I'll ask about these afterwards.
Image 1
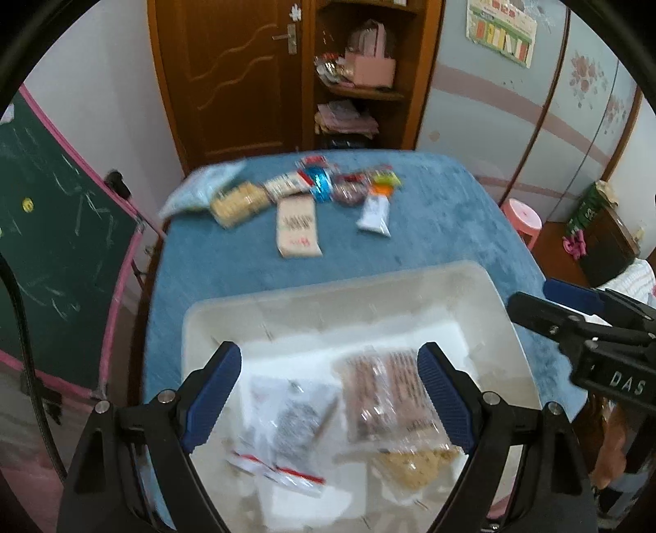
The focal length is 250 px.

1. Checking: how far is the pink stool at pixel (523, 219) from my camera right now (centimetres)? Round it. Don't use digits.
One hundred two centimetres
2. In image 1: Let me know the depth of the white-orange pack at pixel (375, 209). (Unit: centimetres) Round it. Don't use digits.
Thirty-nine centimetres
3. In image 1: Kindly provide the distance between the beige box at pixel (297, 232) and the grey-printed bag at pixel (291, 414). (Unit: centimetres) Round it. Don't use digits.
Twenty-five centimetres
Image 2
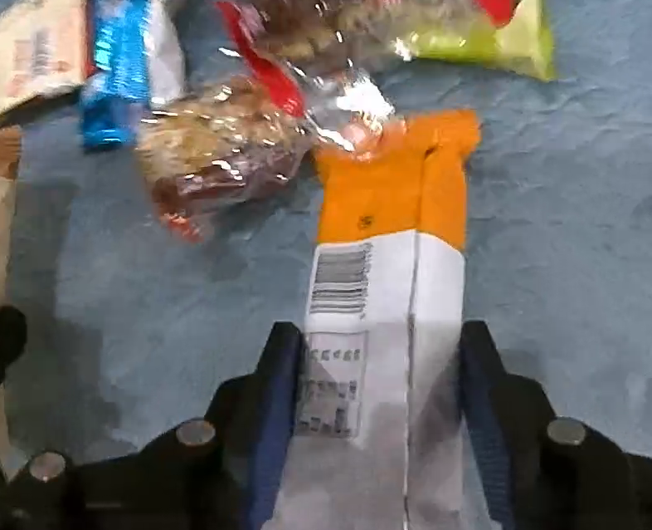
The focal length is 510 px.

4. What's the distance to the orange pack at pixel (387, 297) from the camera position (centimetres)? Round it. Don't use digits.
Twelve centimetres
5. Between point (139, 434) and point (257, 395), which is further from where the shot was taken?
Point (139, 434)
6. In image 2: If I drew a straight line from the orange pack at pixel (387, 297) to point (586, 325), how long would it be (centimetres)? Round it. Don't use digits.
Eight centimetres
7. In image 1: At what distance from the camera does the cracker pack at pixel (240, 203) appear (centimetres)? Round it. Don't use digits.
Thirty-seven centimetres
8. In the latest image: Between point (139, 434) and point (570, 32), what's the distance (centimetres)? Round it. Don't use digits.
Twenty-two centimetres
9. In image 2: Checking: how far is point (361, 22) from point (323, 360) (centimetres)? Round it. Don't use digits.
Ten centimetres
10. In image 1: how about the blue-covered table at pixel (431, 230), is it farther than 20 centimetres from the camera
Yes
